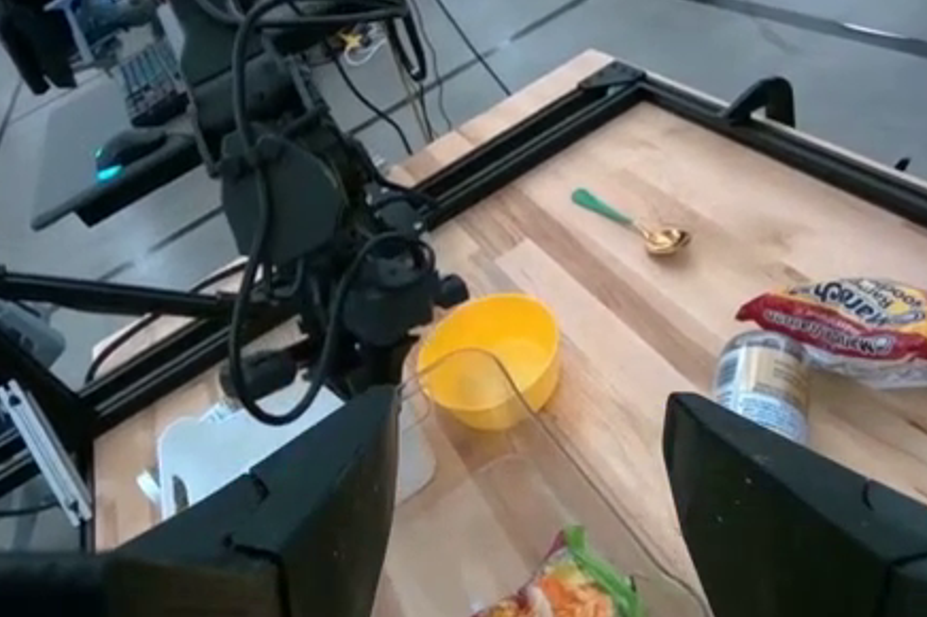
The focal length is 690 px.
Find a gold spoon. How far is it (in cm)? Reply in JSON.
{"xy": [666, 241], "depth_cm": 61.7}
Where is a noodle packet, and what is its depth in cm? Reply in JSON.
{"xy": [898, 337], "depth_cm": 39.7}
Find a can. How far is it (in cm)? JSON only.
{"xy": [764, 364], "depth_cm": 43.9}
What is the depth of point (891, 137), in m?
1.88
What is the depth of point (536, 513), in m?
0.49
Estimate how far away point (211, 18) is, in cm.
44.2
